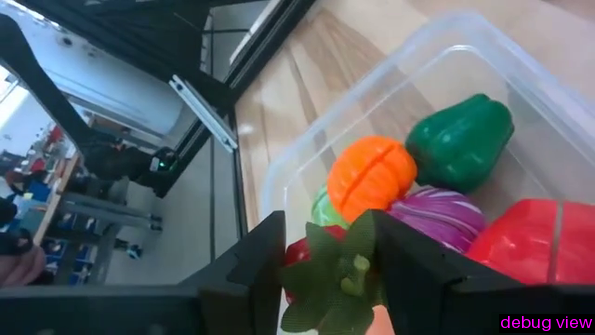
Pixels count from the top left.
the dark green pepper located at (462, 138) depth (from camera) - 15 cm
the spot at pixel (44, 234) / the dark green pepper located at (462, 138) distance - 338 cm
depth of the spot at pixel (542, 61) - 18 cm
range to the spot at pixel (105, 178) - 57 cm
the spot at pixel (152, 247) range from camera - 316 cm
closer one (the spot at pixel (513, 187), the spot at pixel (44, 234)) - the spot at pixel (513, 187)
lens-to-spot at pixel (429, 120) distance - 16 cm
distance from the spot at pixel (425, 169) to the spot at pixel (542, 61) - 10 cm
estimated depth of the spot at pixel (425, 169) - 16 cm
